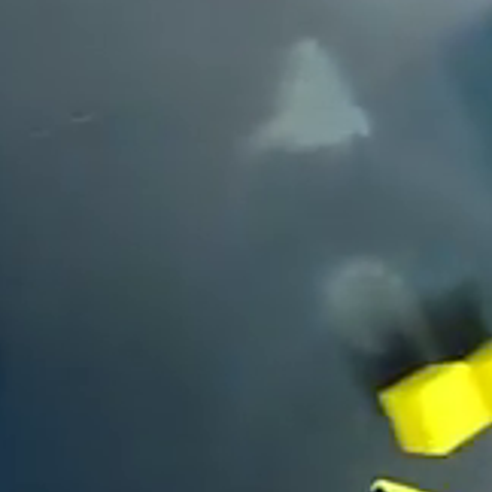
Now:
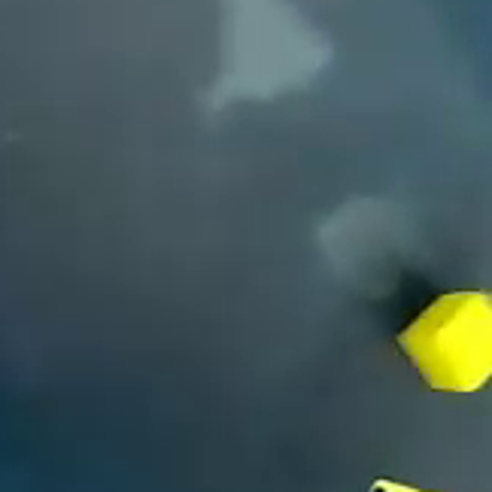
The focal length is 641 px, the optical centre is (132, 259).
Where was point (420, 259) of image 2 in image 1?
[415, 327]
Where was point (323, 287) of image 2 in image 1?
[319, 331]
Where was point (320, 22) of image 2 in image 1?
[366, 98]
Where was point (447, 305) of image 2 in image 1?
[433, 371]
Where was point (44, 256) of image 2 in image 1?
[71, 235]
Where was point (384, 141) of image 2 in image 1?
[401, 214]
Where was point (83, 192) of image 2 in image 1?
[121, 188]
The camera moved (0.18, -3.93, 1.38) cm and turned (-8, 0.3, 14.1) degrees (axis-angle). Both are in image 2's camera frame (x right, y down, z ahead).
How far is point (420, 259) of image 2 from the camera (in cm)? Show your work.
Match in image 1: (415, 327)
Lens distortion: too large to triangulate
Depth by eye ≈ 26.5 cm
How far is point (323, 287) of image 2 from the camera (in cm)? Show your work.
Match in image 1: (319, 331)
Lens distortion: too large to triangulate
Depth by eye ≈ 26.0 cm
